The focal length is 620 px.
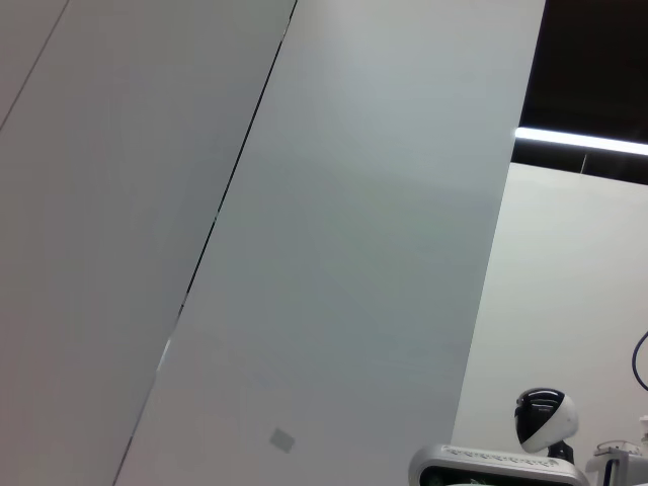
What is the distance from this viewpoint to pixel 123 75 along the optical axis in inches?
26.92

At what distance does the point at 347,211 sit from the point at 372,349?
0.210 m

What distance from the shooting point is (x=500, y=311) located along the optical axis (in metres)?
2.934

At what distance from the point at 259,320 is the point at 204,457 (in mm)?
191

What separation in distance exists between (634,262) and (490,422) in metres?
1.063

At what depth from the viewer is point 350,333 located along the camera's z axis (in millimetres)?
838

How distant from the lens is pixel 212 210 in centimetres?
92.4

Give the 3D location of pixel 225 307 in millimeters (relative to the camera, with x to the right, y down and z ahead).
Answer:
(-131, 88, 878)

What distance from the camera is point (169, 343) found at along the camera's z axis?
872mm

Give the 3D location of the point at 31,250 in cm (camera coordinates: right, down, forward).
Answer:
(-27.6, 0.5, 60.3)

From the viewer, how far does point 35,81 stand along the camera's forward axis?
1.872ft

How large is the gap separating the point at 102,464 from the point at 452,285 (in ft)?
1.675

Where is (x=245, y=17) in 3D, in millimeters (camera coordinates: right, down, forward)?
(-106, -339, 922)

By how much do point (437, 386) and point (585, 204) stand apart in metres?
2.621

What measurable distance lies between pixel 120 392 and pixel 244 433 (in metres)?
0.167

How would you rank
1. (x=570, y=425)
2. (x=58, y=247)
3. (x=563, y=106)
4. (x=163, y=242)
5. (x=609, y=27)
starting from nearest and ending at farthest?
(x=58, y=247) → (x=163, y=242) → (x=570, y=425) → (x=609, y=27) → (x=563, y=106)

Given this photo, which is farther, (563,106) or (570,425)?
(563,106)

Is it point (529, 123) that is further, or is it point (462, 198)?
point (529, 123)

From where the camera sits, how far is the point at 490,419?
268.8 centimetres

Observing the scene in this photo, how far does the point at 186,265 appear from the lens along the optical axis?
88.7 centimetres

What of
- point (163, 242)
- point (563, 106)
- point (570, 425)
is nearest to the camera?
point (163, 242)

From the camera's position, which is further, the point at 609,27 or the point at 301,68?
the point at 609,27

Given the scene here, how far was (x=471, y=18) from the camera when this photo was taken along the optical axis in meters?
1.010
